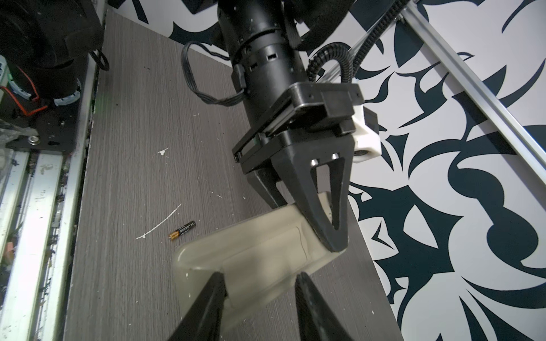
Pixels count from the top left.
<question>what's the real distance the table at (133, 118) to the surface at (386, 91)
(A) 39 cm
(B) 74 cm</question>
<answer>(B) 74 cm</answer>
<question>Which sits further from the lens, the table at (133, 118) or the surface at (171, 18)?
(A) the surface at (171, 18)
(B) the table at (133, 118)</question>
<answer>(A) the surface at (171, 18)</answer>
<question>Work out how far the surface at (334, 47) is from the camera's viewpoint.
(A) 8 cm
(B) 2 cm
(C) 15 cm
(D) 4 cm</question>
<answer>(C) 15 cm</answer>
<question>Give me the direct distance from the surface at (94, 224) to the surface at (334, 47).
(A) 22 cm
(B) 33 cm
(C) 51 cm</question>
<answer>(B) 33 cm</answer>
